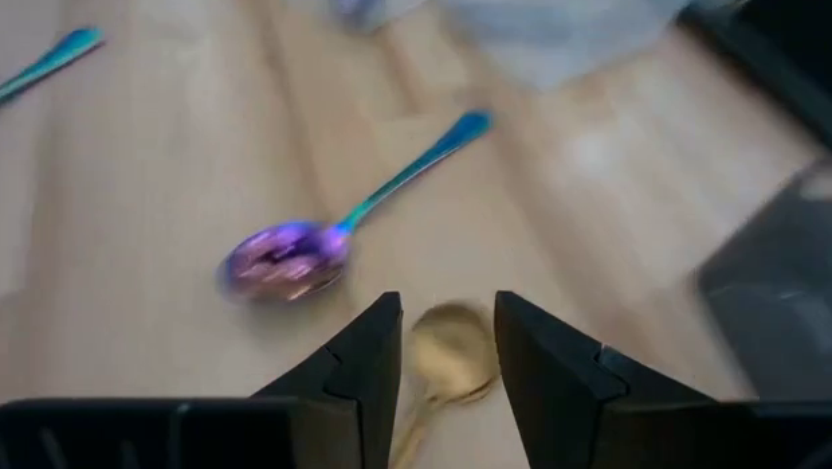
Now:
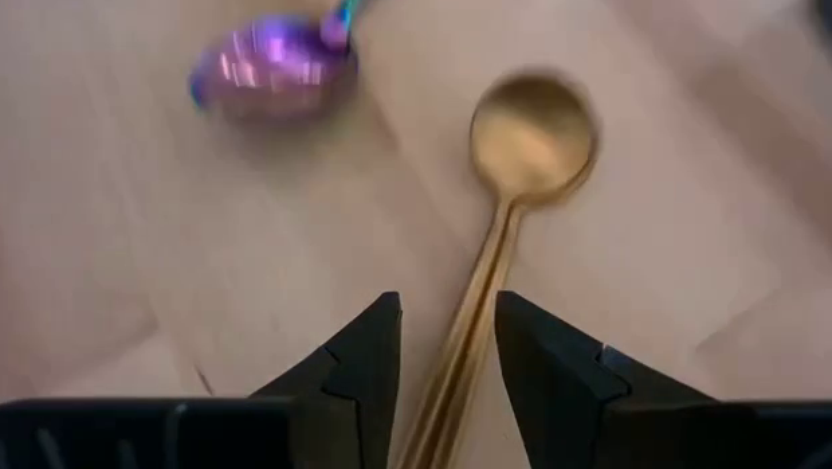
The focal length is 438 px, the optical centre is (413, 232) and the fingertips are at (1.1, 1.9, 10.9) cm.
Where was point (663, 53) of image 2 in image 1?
[579, 298]
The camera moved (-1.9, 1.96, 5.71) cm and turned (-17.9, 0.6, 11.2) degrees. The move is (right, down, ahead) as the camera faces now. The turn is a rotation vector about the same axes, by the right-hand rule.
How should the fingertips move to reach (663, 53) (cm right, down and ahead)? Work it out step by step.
In image 1: (579, 298)
Lens distortion: small
Corrected for the turn = (579, 298) rotated by (17.9, -0.6, -11.2) degrees = (572, 127)
Parallax in x = 572 − 663 = -91 px
Pixels from centre = 572 − 413 = 159 px
Depth = (focal length × move right − pixels from centre × move ahead) ÷ parallax = (438 × (-1.9) − 159 × 5.71) ÷ (-91) = (-832.2 − 907.89) ÷ (-91) = -1740.09 ÷ (-91) = 19.1 cm
Right of the camera ≈ 11.1 cm
Down from the camera ≈ -7.9 cm
Offset = (right, down, depth) − fingertips = (11.1, -7.9, 19.1) − (1.1, 1.9, 10.9) = (10.0, -9.8, 8.2) cm
Between the fingers? no
